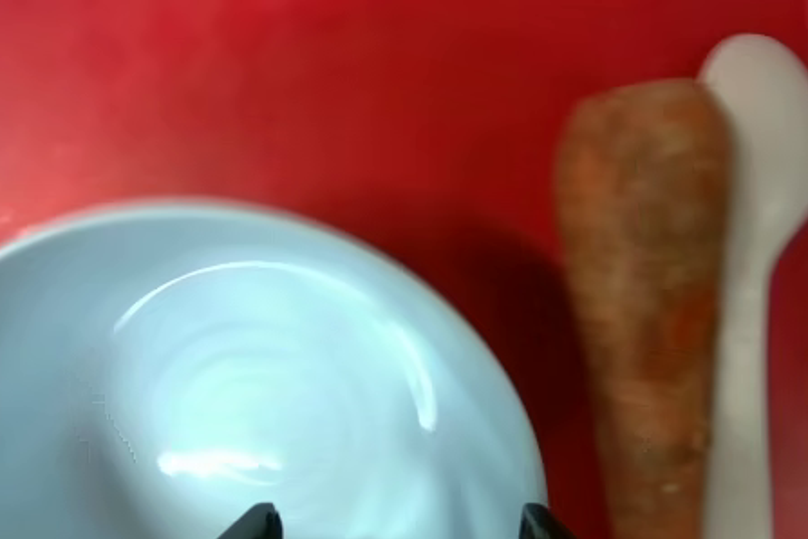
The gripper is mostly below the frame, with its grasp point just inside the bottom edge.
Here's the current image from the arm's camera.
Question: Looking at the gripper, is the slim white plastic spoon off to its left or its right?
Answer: Right.

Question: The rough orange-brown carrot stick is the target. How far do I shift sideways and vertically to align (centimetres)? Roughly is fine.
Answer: 5 cm to the right, then 5 cm up.

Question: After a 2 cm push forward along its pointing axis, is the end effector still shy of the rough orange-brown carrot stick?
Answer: Yep.

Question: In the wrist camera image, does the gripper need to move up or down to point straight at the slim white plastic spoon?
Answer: Up.

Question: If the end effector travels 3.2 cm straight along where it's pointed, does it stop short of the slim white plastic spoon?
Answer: Yep.

